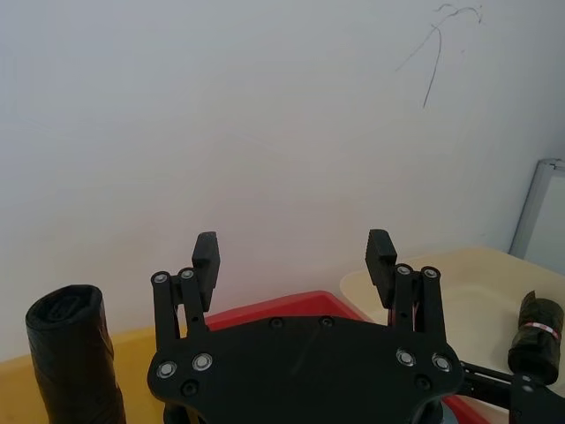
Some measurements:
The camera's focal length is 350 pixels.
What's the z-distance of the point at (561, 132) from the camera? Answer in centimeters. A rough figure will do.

77

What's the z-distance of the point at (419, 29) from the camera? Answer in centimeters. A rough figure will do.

47

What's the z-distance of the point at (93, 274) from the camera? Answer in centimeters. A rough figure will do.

33

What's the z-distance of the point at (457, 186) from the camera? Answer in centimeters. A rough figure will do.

64

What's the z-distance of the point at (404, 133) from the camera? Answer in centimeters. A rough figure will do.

52

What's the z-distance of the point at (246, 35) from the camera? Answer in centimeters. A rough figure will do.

35

